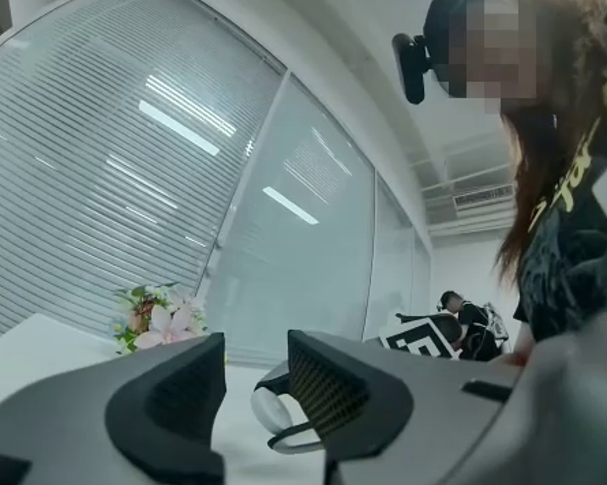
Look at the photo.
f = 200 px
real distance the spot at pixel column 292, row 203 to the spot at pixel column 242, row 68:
76.4 centimeters.
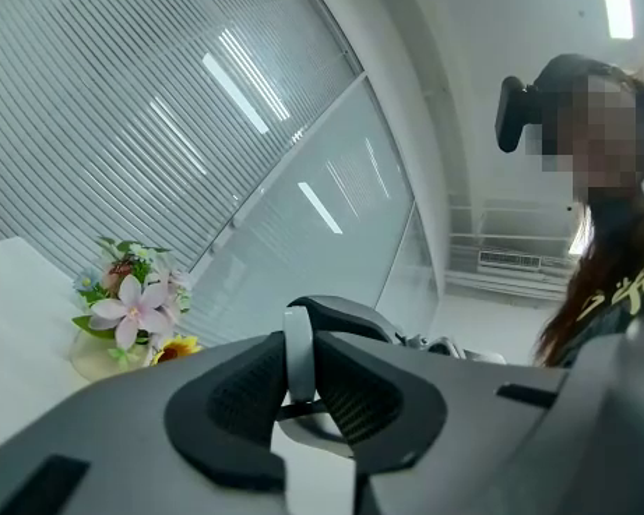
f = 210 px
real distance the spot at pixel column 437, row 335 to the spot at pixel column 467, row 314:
53.9 centimeters.
